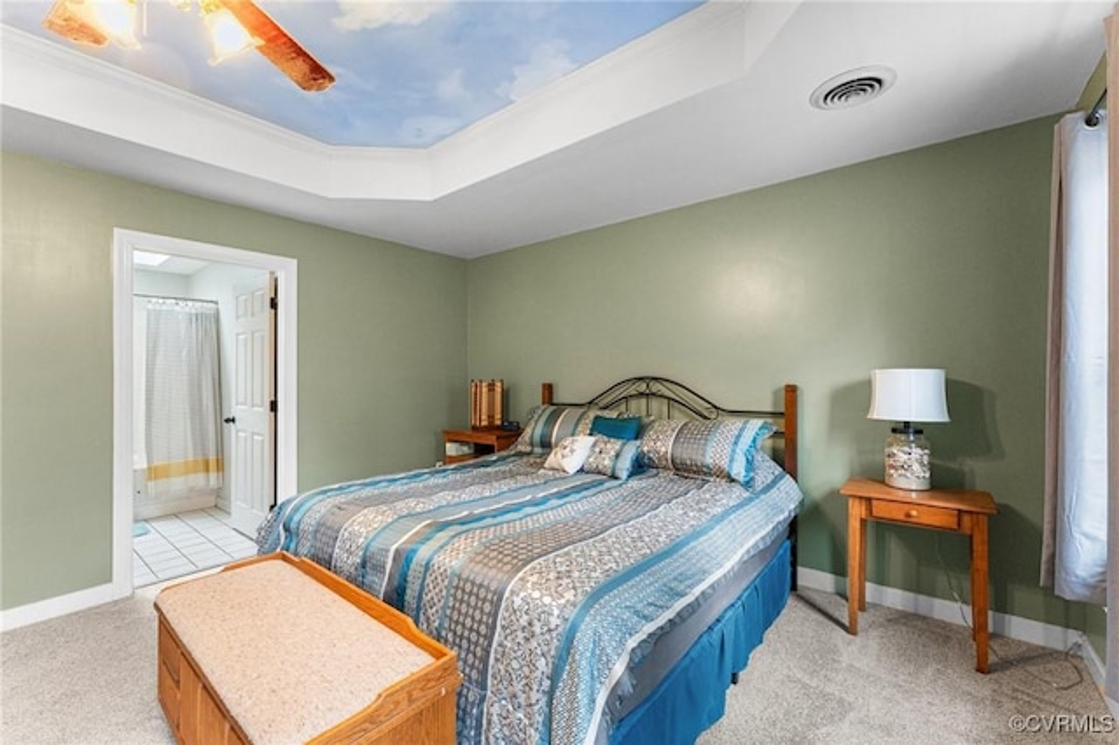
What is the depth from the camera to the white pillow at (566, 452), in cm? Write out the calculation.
Edges: (543, 467), (596, 437)
Physical size across the line of sight ~ 37.0 cm
Apparent size = sqrt((596 - 543)**2 + (467 - 437)**2) = 61 px
Focal length ~ 490 px
Distance = focal length * physical size / apparent size = 490 * 37.0 / 61 = 297.2 cm
